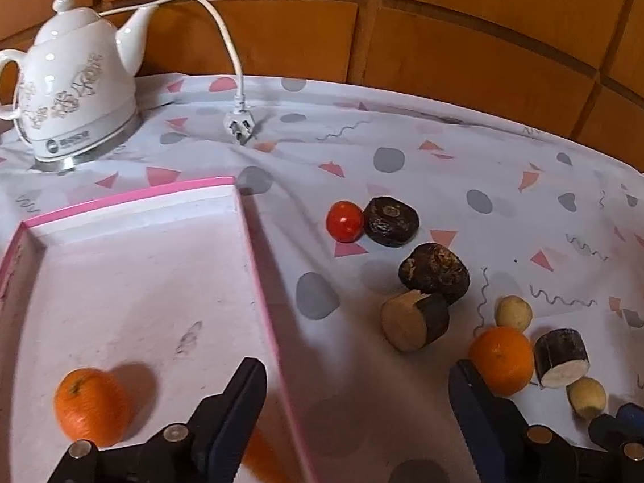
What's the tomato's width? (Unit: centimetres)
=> 2.6
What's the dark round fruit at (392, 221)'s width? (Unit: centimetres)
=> 4.1
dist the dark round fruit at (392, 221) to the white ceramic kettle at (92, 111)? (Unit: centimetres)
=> 32.4
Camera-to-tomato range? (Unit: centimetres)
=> 24.1
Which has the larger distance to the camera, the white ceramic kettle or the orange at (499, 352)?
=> white ceramic kettle
